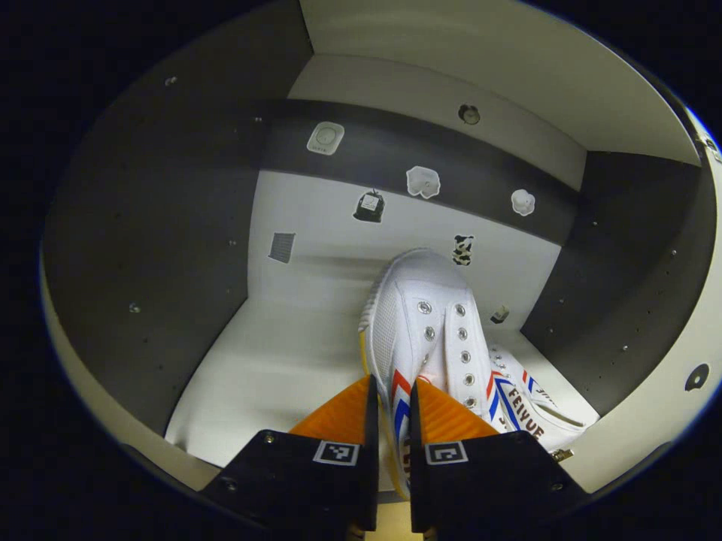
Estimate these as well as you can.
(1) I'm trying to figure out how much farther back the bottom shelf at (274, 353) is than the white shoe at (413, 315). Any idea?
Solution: 8.0 centimeters
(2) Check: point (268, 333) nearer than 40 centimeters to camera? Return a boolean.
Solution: True
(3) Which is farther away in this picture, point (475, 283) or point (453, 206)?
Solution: Point (475, 283)
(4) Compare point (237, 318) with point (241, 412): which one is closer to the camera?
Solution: Point (241, 412)
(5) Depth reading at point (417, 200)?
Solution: 25.7 centimeters
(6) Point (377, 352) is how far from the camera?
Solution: 14.4 centimeters
